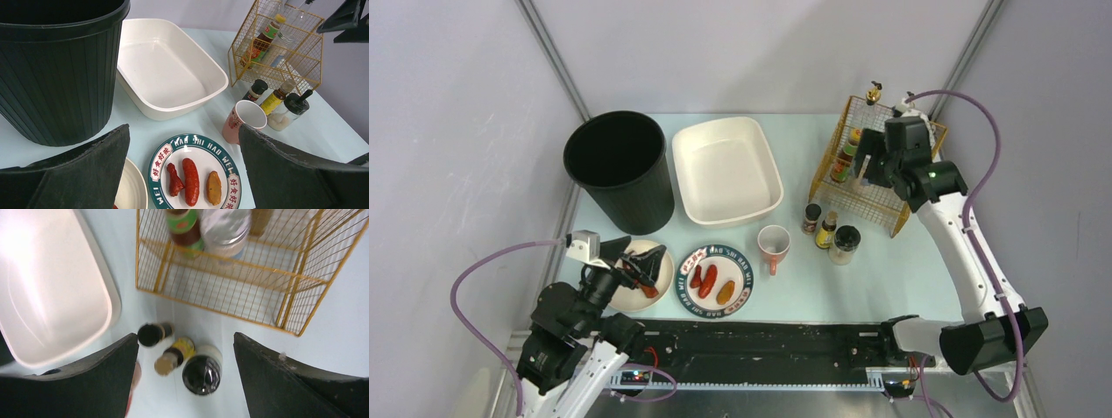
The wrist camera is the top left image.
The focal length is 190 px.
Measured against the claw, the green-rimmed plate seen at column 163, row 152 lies left.
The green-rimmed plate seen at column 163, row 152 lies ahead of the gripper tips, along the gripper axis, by 10.0 cm.
